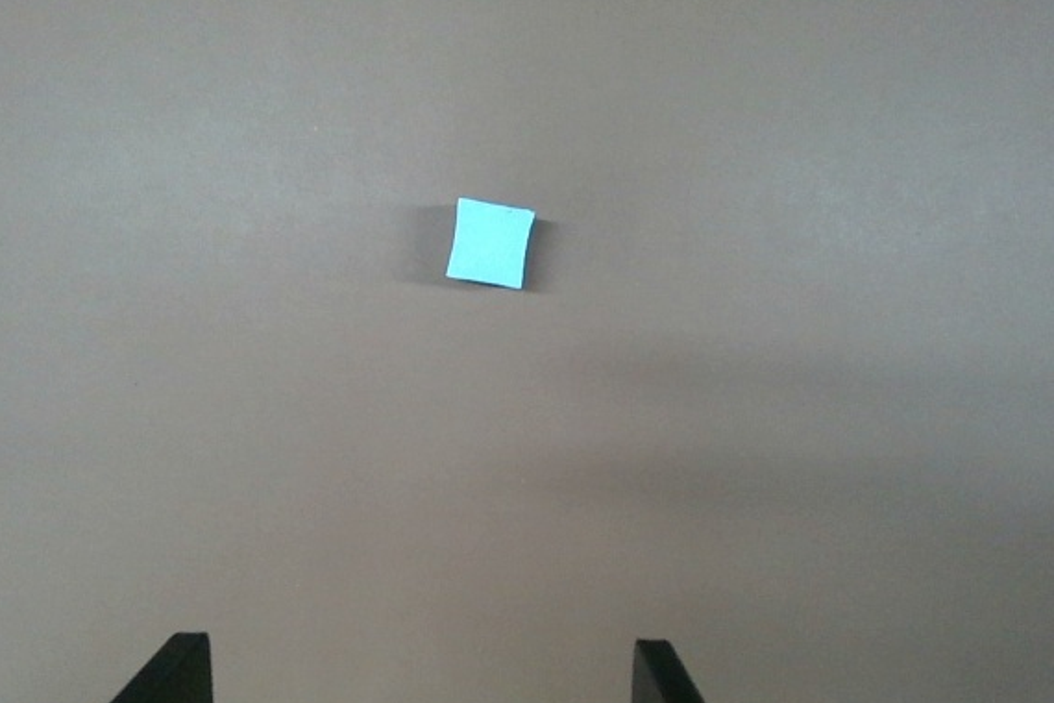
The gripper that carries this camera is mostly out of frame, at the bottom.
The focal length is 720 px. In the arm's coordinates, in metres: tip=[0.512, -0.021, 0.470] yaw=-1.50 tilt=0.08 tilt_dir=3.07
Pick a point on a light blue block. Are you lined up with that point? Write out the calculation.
Light blue block: pixel (489, 252)
Spot straight below the gripper: (462, 393)
Error right in the image ≈ 0.024 m
Error up in the image ≈ 0.115 m
Image right, in the arm's axes = (cos(yaw), sin(yaw)) = (cos(-1.50), sin(-1.50)) = (0.071, -0.997)
Image up, in the arm's axes = (-sin(yaw), cos(yaw)) = (0.997, 0.071)
Move = error right · image right + error up · image up = 0.024 · (0.071, -0.997) + 0.115 · (0.997, 0.071) = (0.116, -0.016) m
New position = tip + move = (0.512, -0.021) + (0.116, -0.016) = (0.628, -0.037) m
Length of the move = √(0.116² + (-0.016)²) = 0.117 m
Lined up (within 0.02 m)? 0.117 ≥ 0.02, so no
